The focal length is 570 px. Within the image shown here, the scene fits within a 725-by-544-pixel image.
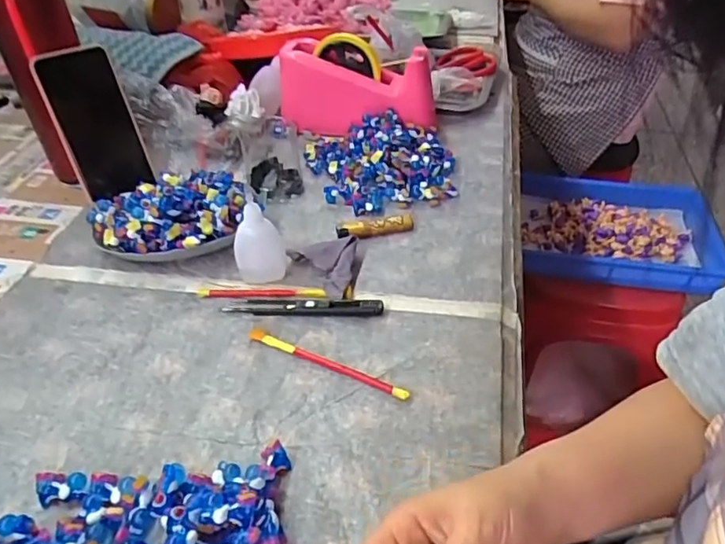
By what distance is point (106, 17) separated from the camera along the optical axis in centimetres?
80.1

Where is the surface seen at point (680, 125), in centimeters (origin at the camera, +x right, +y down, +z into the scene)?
(134.6, -62.1, 235.5)

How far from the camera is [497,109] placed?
0.799 metres

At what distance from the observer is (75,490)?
0.384 m

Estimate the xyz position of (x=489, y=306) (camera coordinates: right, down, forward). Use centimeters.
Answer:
(11.4, 3.1, 50.5)

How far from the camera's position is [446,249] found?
22.27 inches

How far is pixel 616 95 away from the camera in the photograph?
3.674ft

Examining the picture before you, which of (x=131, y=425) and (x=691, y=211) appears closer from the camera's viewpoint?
(x=131, y=425)

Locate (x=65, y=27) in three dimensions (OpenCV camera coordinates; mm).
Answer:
(-321, -265, 620)

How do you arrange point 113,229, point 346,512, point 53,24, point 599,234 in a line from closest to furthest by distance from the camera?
point 346,512 < point 113,229 < point 53,24 < point 599,234

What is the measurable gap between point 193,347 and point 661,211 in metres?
0.946

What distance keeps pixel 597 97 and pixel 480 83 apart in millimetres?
437

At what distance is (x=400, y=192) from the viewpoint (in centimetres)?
63.2

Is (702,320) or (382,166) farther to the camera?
(382,166)

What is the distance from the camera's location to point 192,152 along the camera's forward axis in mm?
705

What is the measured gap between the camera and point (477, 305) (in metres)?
0.507

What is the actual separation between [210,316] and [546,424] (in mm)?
814

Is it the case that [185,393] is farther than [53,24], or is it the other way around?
[53,24]

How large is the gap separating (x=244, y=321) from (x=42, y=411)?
0.547 ft

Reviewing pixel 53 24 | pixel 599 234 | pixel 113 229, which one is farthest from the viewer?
pixel 599 234

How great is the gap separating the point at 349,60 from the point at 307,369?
1.447 ft

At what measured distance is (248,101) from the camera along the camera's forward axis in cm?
75.1

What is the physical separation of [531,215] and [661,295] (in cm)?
27.2
